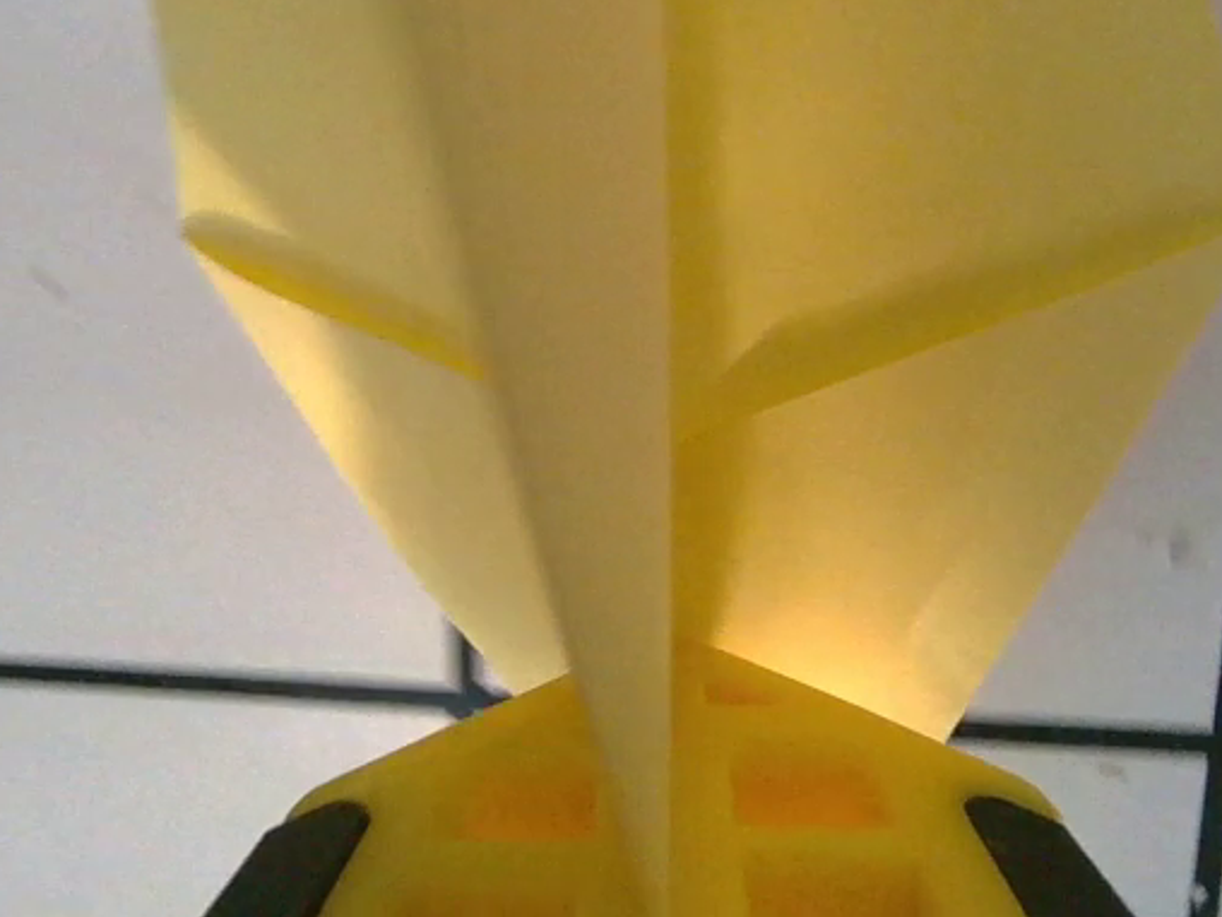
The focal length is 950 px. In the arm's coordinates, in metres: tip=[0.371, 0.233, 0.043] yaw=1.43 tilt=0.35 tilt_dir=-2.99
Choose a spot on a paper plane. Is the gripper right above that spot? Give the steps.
Paper plane: at (831, 126)
Spot straight below the gripper: (673, 621)
Offset right in the image ~ 0.018 m
Offset up in the image ~ 0.057 m
Image right, in the arm's axes = (cos(yaw), sin(yaw)) = (cos(1.43), sin(1.43)) = (0.140, 0.990)
Image up, in the arm's axes = (-sin(yaw), cos(yaw)) = (-0.990, 0.140)
Move = offset right * image right + offset up * image up = 0.018 * (0.140, 0.990) + 0.057 * (-0.990, 0.140) = (-0.054, 0.026) m
New position = tip + move = (0.371, 0.233) + (-0.054, 0.026) = (0.317, 0.259) m
Distance to move = sqrt((-0.054)**2 + 0.026**2) = 0.060 m
Lined up (within 0.02 m)? 0.060 >= 0.02, so no
